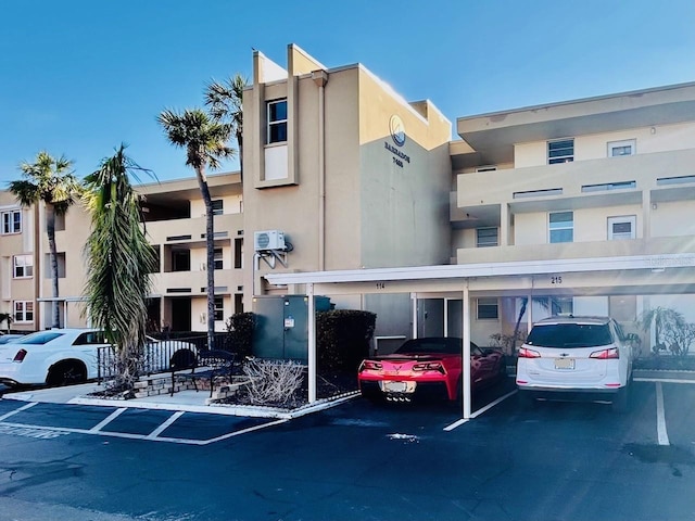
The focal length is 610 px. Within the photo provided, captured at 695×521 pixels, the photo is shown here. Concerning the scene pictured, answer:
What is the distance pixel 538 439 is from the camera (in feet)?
27.8

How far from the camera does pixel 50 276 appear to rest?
3172 centimetres

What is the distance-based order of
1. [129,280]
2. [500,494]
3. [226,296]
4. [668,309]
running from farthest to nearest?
[226,296] → [668,309] → [129,280] → [500,494]

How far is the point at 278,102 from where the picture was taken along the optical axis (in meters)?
19.8

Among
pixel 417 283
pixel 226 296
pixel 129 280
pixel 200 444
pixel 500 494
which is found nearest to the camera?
pixel 500 494

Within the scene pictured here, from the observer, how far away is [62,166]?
29859 mm

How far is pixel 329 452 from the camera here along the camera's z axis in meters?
7.98

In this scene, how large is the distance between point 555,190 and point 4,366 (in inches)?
654

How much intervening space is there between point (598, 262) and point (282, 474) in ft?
17.3

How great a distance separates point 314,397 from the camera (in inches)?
454

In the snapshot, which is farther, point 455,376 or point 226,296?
point 226,296

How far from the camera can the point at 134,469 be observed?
290 inches

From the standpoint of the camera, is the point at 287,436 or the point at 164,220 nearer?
the point at 287,436

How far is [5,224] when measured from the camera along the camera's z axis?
33219mm

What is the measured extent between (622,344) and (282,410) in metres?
6.19

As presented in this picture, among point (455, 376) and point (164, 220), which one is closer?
point (455, 376)

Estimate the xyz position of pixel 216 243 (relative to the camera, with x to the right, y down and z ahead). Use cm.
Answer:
(-612, -79, 2831)

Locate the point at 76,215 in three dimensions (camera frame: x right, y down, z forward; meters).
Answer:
(-13.66, -2.27, 30.53)

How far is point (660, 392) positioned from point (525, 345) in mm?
4193

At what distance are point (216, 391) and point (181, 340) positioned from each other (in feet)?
20.8

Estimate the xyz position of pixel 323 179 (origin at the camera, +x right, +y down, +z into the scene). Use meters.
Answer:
(-0.75, -2.49, 18.64)

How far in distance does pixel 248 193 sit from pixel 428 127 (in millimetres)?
8107

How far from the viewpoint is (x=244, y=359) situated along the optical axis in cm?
1628
